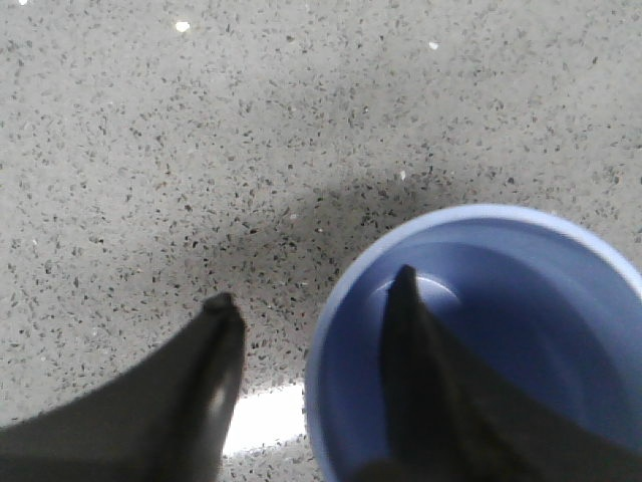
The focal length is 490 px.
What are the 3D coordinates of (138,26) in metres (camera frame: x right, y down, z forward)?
(-0.083, -0.087, 0.225)

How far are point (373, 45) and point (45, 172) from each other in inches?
6.12

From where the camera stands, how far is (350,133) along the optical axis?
0.710 feet

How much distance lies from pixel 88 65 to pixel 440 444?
21.6 cm

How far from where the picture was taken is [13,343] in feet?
0.688

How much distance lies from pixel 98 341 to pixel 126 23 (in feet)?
0.464

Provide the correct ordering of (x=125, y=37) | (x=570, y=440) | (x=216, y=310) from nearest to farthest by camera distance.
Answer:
(x=570, y=440), (x=216, y=310), (x=125, y=37)

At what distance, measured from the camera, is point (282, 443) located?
0.202 m

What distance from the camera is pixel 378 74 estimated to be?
21.9cm

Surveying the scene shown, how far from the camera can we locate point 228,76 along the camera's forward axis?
0.221 m

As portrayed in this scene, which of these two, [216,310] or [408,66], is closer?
[216,310]

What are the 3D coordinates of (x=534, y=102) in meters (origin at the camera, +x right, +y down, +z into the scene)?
(0.092, -0.050, 0.215)

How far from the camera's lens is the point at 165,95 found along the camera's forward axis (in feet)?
0.724

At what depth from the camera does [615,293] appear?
10.9 cm

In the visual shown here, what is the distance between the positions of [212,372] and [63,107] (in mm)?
179

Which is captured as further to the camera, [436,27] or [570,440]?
[436,27]

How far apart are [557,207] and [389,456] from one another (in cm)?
14.7

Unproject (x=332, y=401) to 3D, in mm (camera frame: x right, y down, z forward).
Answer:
(3, 46, 126)

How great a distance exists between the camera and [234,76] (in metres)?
0.221

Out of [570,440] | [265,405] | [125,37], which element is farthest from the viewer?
[125,37]

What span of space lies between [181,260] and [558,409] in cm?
15.0

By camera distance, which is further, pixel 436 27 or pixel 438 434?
pixel 436 27

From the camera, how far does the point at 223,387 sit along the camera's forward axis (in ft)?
0.314
